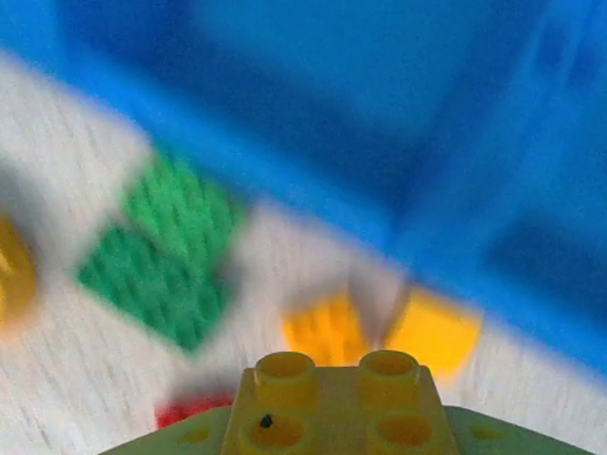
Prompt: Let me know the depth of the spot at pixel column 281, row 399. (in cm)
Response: It's 7.3 centimetres away.

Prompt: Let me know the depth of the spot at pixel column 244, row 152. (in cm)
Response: It's 19.2 centimetres away.

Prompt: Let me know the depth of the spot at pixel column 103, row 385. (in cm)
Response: It's 24.1 centimetres away.

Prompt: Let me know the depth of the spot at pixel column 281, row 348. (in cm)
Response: It's 24.2 centimetres away.

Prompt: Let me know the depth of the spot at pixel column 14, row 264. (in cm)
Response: It's 22.7 centimetres away.

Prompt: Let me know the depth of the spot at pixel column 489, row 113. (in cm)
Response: It's 13.9 centimetres away.

